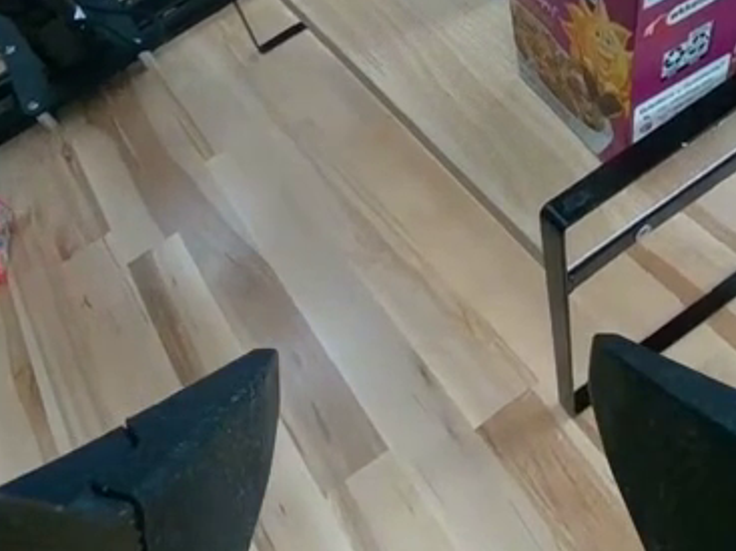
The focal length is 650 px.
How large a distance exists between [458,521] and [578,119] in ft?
0.684

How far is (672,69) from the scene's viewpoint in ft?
0.625

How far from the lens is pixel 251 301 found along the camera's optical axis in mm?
435

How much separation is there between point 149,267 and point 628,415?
430mm

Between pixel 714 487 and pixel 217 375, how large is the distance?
0.062 metres

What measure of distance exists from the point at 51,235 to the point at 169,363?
0.585 feet

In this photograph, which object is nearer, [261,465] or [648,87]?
[261,465]

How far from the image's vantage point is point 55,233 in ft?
1.700

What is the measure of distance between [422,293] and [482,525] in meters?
0.139

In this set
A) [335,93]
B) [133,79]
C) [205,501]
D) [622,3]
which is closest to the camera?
[205,501]

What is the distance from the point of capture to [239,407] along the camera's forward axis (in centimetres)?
8.5

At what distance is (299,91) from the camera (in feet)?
1.736

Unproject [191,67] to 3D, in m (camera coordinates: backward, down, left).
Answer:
(-0.583, -0.190, 0.160)

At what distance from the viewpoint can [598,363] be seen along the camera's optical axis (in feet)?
0.327

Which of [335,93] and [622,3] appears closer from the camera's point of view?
[622,3]

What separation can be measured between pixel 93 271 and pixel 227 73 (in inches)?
8.24

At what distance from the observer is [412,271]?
414 mm

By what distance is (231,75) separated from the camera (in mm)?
563

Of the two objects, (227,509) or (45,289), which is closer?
(227,509)

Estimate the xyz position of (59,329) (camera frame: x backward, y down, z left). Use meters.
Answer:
(-0.466, 0.039, 0.221)

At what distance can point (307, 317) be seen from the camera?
0.417 m

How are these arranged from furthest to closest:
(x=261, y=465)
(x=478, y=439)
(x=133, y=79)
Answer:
1. (x=133, y=79)
2. (x=478, y=439)
3. (x=261, y=465)

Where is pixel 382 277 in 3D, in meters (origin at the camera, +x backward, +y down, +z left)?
(-0.417, 0.001, -0.009)
